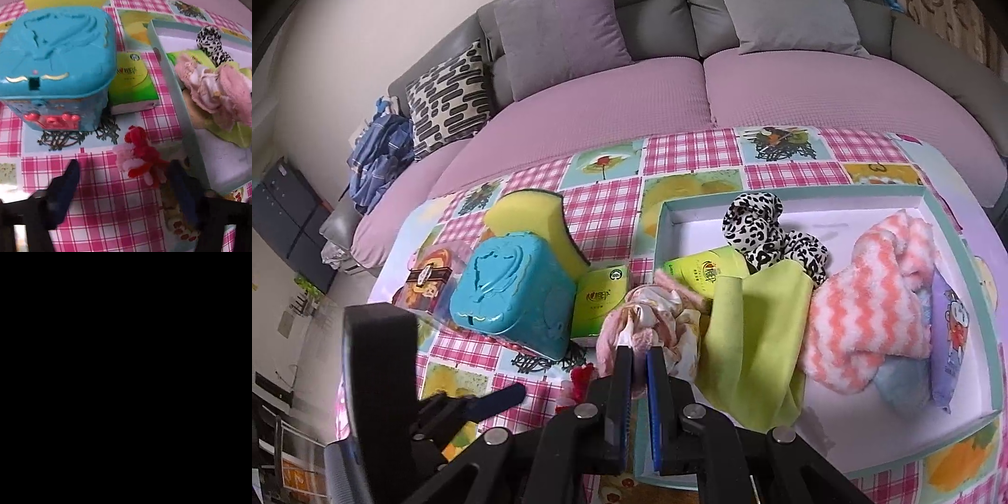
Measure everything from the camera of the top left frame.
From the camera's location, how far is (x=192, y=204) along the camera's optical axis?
71 mm

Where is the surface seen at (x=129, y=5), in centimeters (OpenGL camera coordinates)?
(0.7, 22.9, -24.2)

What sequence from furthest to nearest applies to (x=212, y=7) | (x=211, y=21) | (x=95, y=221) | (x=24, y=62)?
(x=212, y=7) → (x=211, y=21) → (x=95, y=221) → (x=24, y=62)

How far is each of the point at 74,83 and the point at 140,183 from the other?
0.107 m

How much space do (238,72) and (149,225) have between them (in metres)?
0.143

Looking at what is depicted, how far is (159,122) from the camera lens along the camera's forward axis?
0.545 feet

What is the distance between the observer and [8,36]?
0.070 meters

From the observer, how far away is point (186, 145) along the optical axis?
154 millimetres

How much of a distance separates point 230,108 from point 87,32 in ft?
0.324

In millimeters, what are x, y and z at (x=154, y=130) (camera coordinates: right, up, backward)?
(29, -5, -162)

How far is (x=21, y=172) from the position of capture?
4.81 inches

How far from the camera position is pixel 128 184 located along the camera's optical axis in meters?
0.138

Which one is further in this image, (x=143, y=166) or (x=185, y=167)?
(x=185, y=167)

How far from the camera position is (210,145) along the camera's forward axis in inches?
6.39

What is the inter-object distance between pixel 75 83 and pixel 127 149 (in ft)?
0.249

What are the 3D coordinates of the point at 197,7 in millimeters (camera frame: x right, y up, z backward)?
(189, 305, -301)

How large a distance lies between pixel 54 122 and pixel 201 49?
7.85 inches

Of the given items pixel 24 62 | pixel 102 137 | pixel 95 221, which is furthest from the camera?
pixel 102 137

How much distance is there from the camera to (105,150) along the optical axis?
0.146 metres

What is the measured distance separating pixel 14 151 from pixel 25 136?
0.74 inches

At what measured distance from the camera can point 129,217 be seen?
0.416 ft

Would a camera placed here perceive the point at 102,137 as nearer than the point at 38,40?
No

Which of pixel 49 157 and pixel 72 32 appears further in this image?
pixel 49 157
